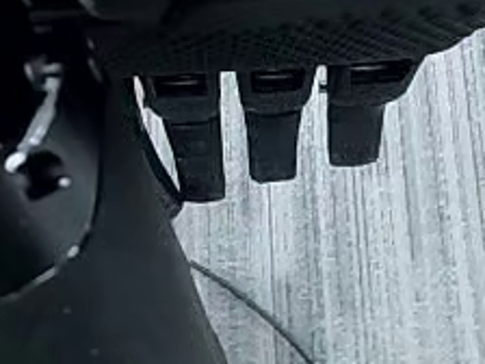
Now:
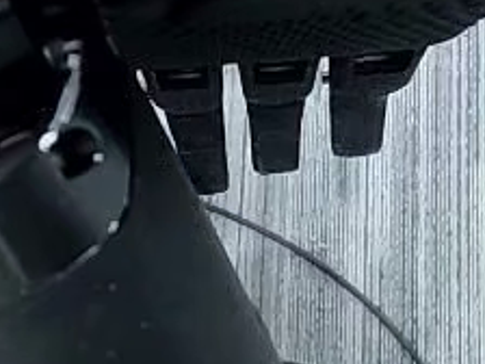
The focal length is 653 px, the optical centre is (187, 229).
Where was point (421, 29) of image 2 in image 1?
on the gripper
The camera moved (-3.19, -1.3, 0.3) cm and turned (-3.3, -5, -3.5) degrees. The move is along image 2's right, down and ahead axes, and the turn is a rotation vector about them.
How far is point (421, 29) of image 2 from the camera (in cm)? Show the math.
Same point in image 1: it moves with the camera, so can't triangulate
Depth ≈ 7.0 cm
